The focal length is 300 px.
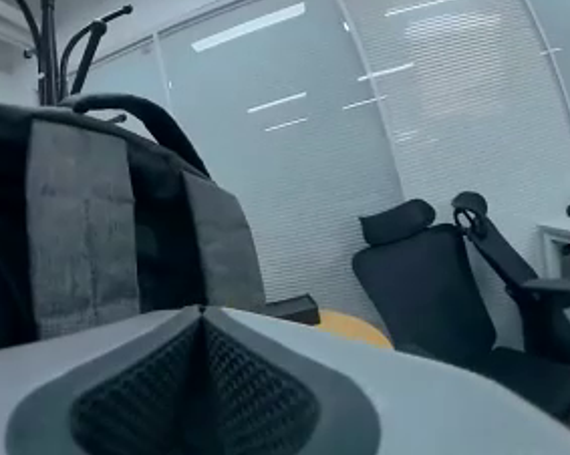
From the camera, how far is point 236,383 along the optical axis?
0.094 metres

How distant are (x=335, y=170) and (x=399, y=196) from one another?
32.4 centimetres

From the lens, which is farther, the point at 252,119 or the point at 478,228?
the point at 252,119

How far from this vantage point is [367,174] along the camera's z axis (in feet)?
4.755

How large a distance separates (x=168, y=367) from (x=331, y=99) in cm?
150.1

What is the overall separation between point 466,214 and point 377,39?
905 mm

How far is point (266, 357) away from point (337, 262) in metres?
1.460

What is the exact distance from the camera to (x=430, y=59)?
1342 mm

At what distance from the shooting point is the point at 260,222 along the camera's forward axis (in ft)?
5.022

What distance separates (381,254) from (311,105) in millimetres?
755

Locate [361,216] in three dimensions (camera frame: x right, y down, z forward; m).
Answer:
(0.360, -0.047, 1.478)

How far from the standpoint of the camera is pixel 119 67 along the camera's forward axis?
1.480 m

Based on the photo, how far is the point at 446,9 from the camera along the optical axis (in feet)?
4.229

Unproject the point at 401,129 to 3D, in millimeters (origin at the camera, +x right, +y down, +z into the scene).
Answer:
(565, -437, 1405)

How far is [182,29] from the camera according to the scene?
1.415m

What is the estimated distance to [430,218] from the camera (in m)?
1.311

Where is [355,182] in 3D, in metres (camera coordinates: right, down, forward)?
(0.335, -0.206, 1.459)

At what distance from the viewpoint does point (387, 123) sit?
4.619 feet

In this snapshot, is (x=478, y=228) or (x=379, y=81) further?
(x=379, y=81)

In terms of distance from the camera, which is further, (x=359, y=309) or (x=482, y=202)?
(x=359, y=309)

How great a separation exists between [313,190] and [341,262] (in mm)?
370
